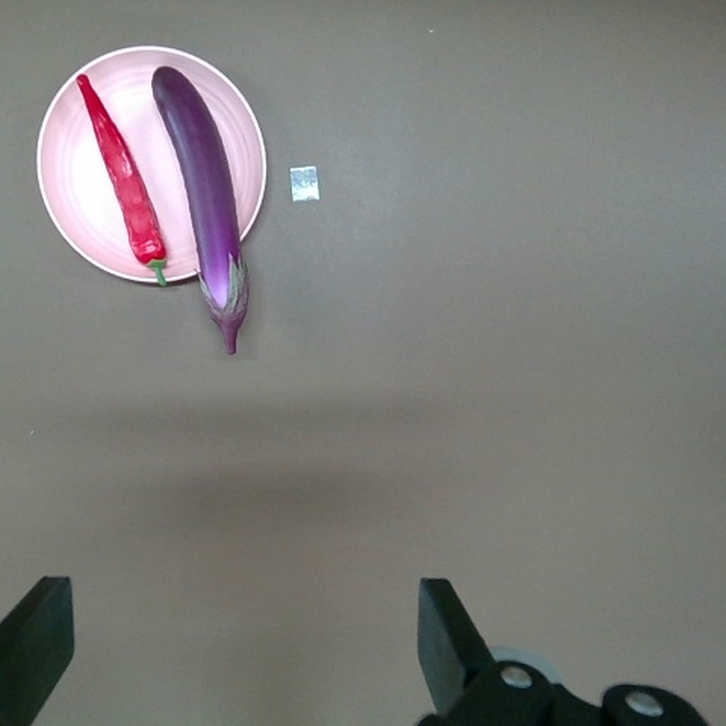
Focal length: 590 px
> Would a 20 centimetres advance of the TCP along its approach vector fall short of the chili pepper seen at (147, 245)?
Yes.
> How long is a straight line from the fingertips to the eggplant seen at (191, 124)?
403 millimetres.
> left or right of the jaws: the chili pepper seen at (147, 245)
Left.
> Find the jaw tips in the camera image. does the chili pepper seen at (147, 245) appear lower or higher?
Higher.
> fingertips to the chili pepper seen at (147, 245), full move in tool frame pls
109 millimetres left, 139 millimetres up, 358 millimetres forward.
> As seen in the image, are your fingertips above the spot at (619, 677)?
Yes.
